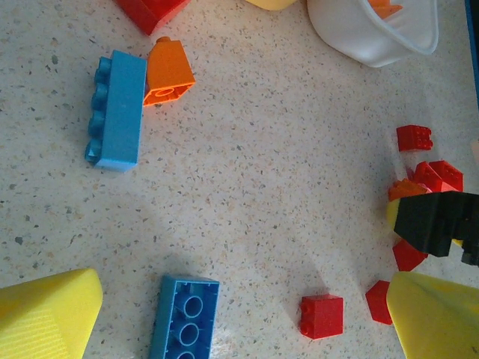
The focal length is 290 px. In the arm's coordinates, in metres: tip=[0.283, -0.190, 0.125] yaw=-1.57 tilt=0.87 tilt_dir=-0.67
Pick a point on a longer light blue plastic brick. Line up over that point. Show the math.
Longer light blue plastic brick: pixel (188, 298)
Going straight down, the gripper lands at: (139, 257)
Error right in the picture ~ 0.025 m
Error up in the picture ~ -0.025 m
Picture right, in the arm's axes = (cos(yaw), sin(yaw)) = (cos(-1.57), sin(-1.57)) = (0.001, -1.000)
Picture up, in the arm's axes = (-sin(yaw), cos(yaw)) = (1.000, 0.001)
Move = error right * picture right + error up * picture up = 0.025 * (0.001, -1.000) + (-0.025) * (1.000, 0.001) = (-0.025, -0.025) m
Goal = tip + move = (0.283, -0.190) + (-0.025, -0.025) = (0.258, -0.215) m
Distance to move = sqrt((-0.025)**2 + (-0.025)**2) = 0.035 m
Lined up before the move (within 0.02 m)? 0.035 >= 0.02, so no
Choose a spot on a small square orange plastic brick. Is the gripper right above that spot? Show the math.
Small square orange plastic brick: pixel (170, 78)
Going straight down, the gripper lands at: (139, 257)
Error right in the picture ~ 0.002 m
Error up in the picture ~ 0.108 m
Picture right, in the arm's axes = (cos(yaw), sin(yaw)) = (cos(-1.57), sin(-1.57)) = (0.001, -1.000)
Picture up, in the arm's axes = (-sin(yaw), cos(yaw)) = (1.000, 0.001)
Move = error right * picture right + error up * picture up = 0.002 * (0.001, -1.000) + 0.108 * (1.000, 0.001) = (0.108, -0.002) m
Goal = tip + move = (0.283, -0.190) + (0.108, -0.002) = (0.391, -0.192) m
Distance to move = sqrt(0.108**2 + (-0.002)**2) = 0.108 m
Lined up (within 0.02 m)? 0.108 >= 0.02, so no
